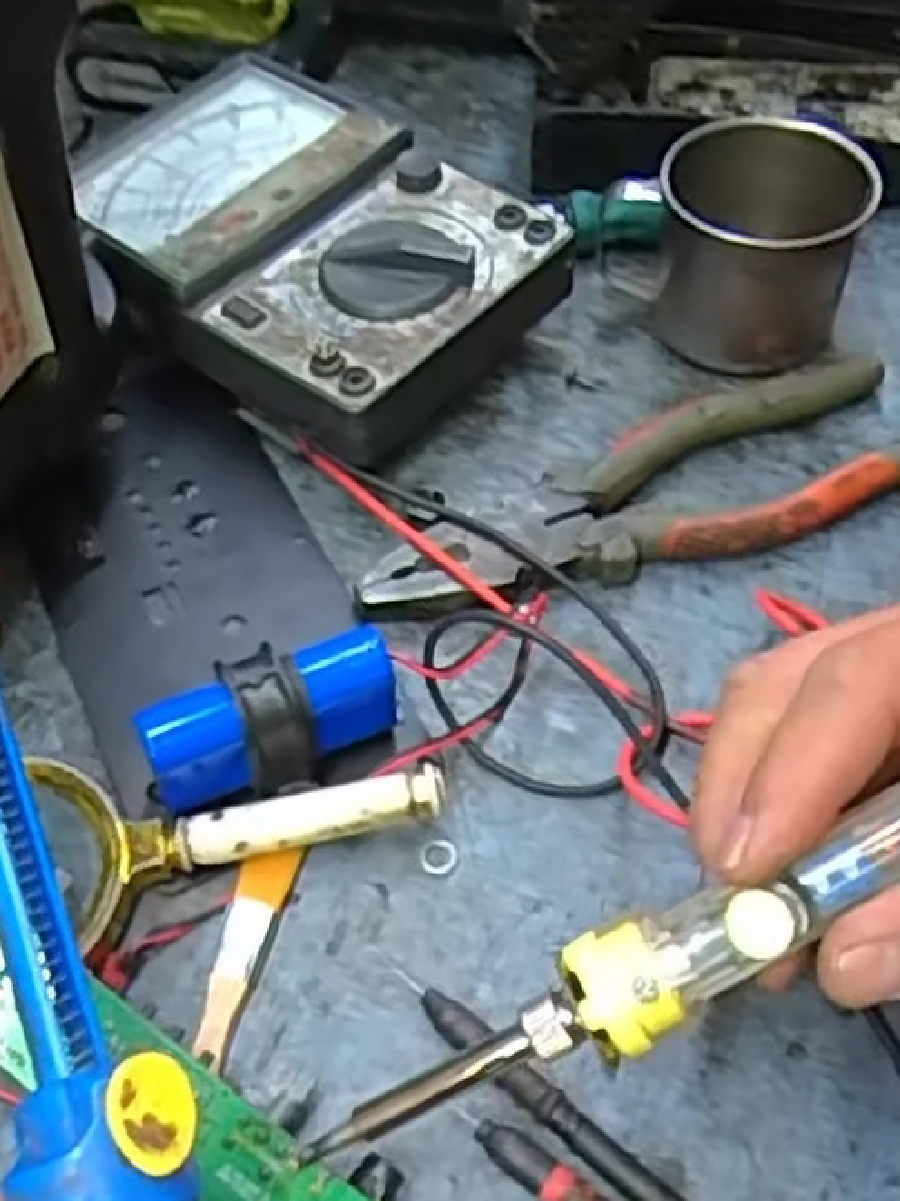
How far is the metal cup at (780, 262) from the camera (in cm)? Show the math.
Edges: (766, 116), (766, 374)
Physical span ≈ 8.9 cm
Apparent span = 374 − 116 = 258 px
Focal length ≈ 1250 px
Depth = focal length × physical span / apparent span = 1250 × 8.9 / 258 = 43.1 cm
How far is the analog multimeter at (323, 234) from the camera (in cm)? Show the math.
Edges: (105, 142), (498, 360)
Physical span ≈ 15.9 cm
Apparent span = √((498 − 105)² + (360 − 142)²) = 449 px
Depth = focal length × physical span / apparent span = 1250 × 15.9 / 449 = 44.3 cm
